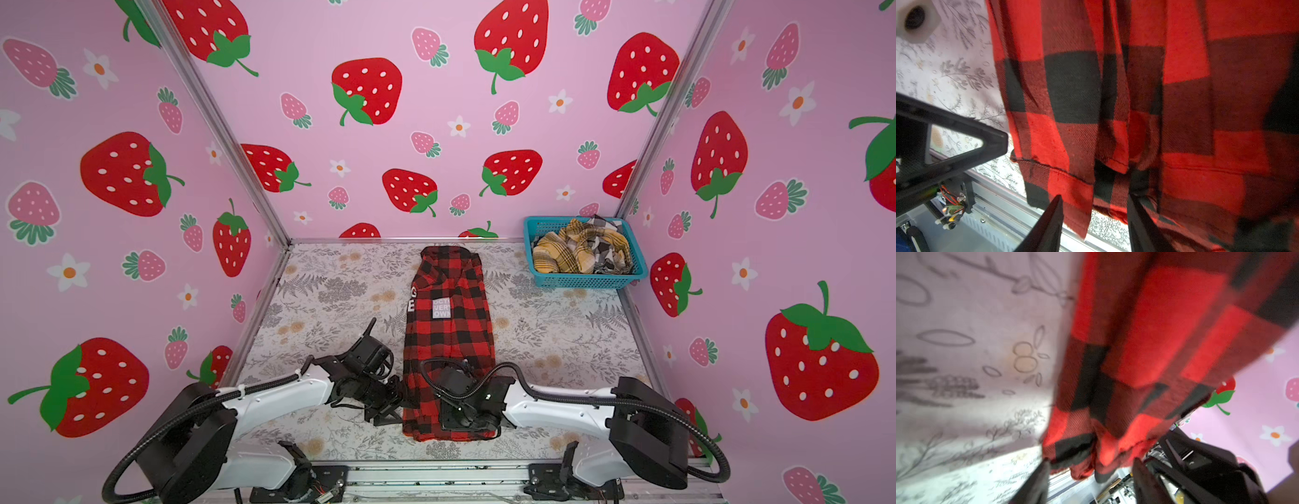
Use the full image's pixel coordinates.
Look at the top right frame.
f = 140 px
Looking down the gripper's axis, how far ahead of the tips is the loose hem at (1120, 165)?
0.012 m
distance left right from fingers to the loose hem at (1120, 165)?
0.018 m right
